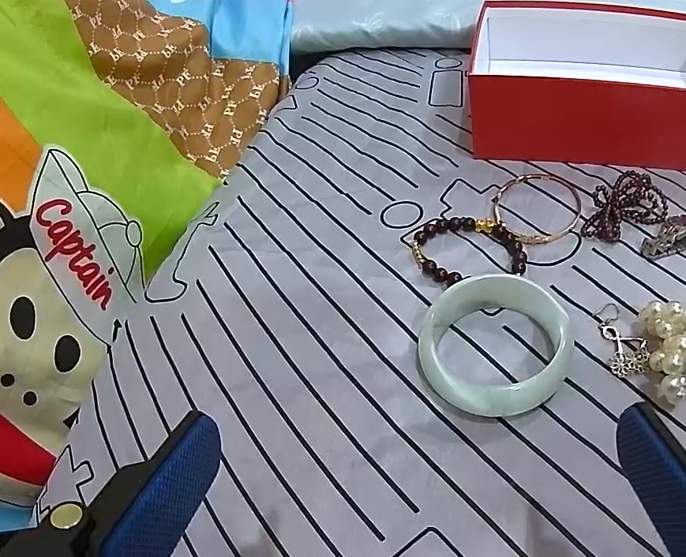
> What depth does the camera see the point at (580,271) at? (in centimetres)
24.0 cm
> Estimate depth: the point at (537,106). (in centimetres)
27.8 cm
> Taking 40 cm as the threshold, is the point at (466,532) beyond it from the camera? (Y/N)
N
